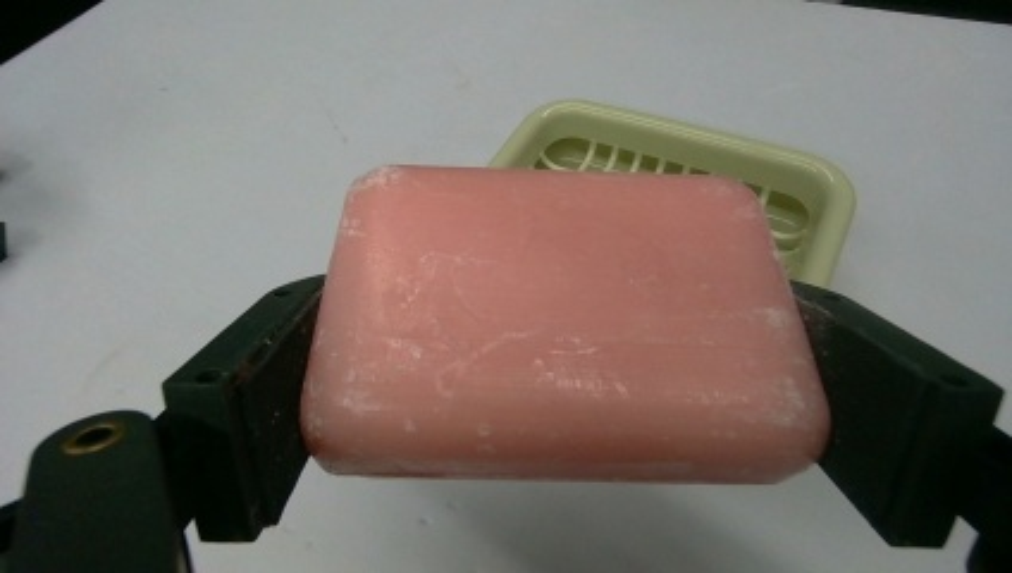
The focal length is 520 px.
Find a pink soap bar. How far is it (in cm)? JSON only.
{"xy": [559, 328], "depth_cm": 7.2}
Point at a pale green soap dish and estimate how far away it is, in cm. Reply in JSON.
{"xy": [578, 137], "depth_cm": 21.8}
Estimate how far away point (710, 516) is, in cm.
15.1
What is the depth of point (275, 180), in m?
0.27
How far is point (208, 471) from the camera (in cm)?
6.5
